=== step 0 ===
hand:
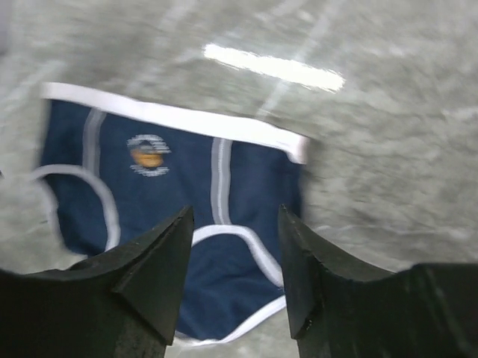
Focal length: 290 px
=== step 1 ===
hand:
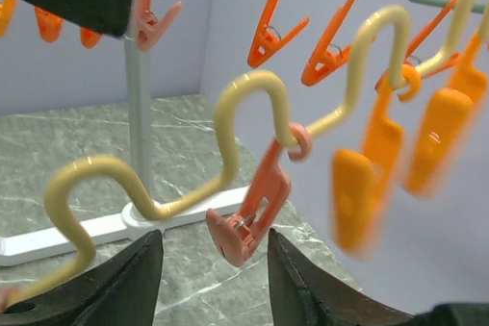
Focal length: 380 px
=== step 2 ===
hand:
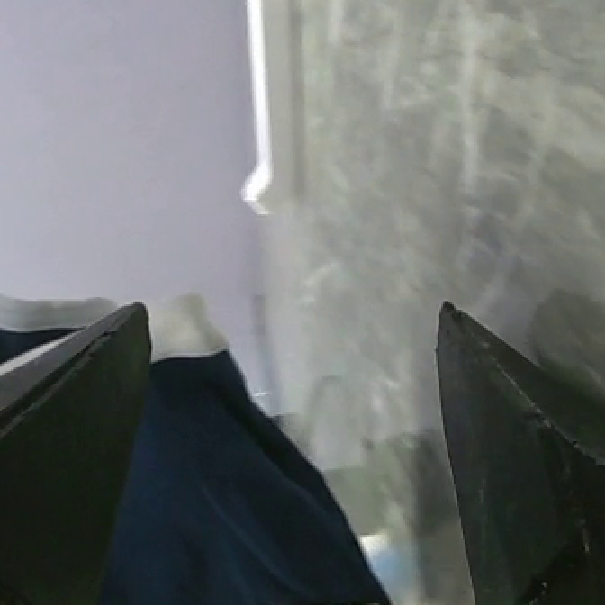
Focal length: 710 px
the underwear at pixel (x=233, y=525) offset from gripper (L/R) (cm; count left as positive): 1.4
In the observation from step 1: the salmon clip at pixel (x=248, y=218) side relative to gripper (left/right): right
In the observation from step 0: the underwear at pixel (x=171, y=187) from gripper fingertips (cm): 11.1
